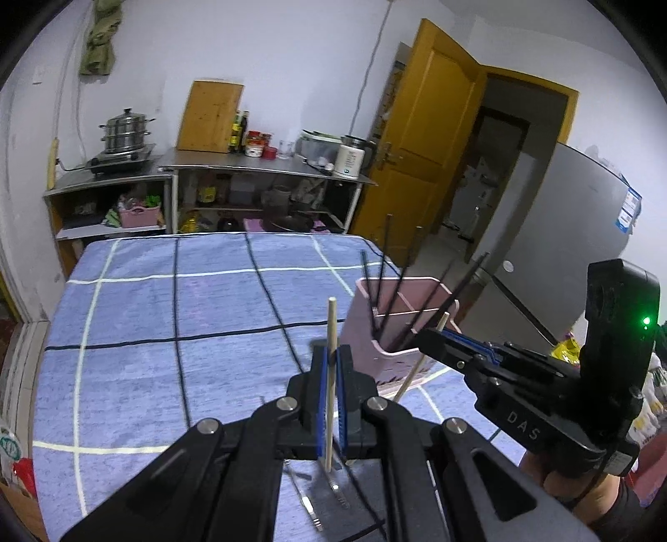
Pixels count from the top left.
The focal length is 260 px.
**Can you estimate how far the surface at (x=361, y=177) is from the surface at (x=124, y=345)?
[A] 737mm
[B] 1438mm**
B

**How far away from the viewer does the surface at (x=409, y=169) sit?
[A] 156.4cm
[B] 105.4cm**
A

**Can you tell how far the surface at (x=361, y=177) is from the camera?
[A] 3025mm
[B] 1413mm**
B

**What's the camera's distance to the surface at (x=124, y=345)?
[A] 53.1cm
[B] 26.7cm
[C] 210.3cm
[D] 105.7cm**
B

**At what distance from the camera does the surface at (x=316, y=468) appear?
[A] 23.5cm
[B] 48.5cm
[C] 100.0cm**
A

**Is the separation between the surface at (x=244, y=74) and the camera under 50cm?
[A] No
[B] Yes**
A

